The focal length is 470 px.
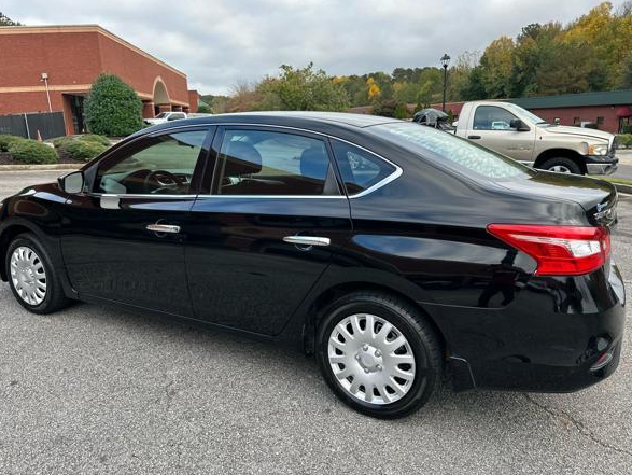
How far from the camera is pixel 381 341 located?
8.08 feet

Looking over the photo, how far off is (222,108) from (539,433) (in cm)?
6601

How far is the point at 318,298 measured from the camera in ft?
8.59

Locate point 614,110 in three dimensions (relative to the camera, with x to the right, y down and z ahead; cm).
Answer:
(2814, -1200, 4484)

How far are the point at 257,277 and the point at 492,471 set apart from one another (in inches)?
60.9

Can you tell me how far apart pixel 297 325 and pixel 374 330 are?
18.8 inches

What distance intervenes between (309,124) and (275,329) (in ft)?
4.07

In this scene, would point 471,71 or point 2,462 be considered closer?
point 2,462

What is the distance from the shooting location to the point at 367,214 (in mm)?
2421

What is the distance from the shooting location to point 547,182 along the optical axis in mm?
2729

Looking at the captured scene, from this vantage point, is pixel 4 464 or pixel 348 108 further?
pixel 348 108

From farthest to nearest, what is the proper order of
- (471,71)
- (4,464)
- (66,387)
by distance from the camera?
(471,71), (66,387), (4,464)

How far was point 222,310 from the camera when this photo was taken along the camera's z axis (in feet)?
9.69

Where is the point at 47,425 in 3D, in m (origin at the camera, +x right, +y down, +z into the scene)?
(-1.45, 1.02, 2.48)

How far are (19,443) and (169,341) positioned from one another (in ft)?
3.93

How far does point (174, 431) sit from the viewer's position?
2.47 metres

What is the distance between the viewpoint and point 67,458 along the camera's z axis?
2.25 m

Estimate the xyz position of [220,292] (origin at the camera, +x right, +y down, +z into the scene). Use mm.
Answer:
(-601, 344, 2912)

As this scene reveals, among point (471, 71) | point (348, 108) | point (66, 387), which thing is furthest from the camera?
point (471, 71)

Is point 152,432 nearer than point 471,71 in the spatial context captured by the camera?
Yes

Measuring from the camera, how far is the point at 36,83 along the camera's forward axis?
35184mm

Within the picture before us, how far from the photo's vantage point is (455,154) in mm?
2833

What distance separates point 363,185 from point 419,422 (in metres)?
1.33
